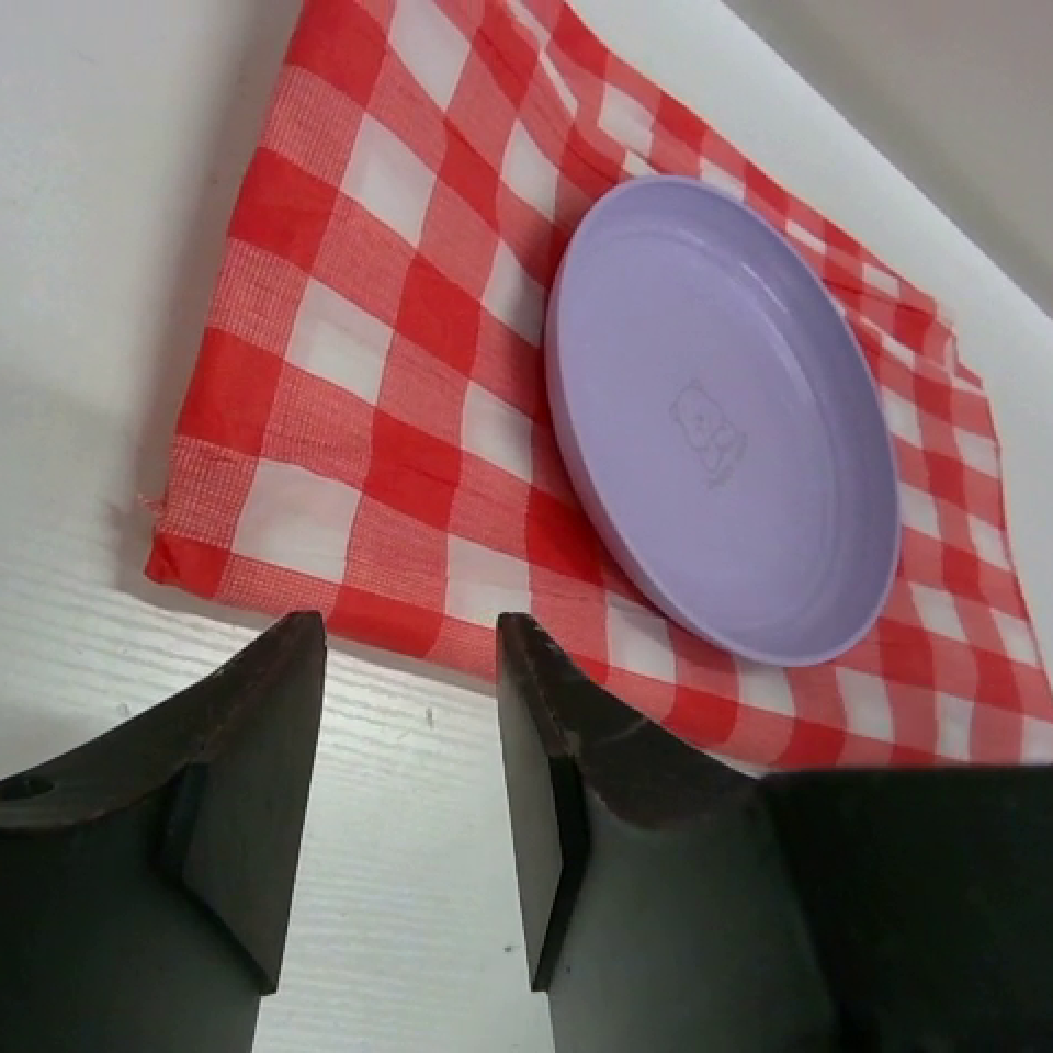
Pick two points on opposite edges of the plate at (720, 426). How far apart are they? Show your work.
Actual size ≈ 19.3 cm
Edges: (606, 195), (835, 654)
Apparent size = sqrt((835 - 606)^2 + (654 - 195)^2) = 513 px
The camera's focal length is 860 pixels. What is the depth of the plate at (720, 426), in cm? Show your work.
Distance = focal length * actual size / apparent size = 860 * 19.3 / 513 = 32.4 cm
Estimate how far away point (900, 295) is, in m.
0.477
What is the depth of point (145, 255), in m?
0.240
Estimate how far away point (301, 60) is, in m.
0.240
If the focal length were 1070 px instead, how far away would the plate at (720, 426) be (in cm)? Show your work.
Distance = focal length * actual size / apparent size = 1070 * 19.3 / 513 = 40.3 cm
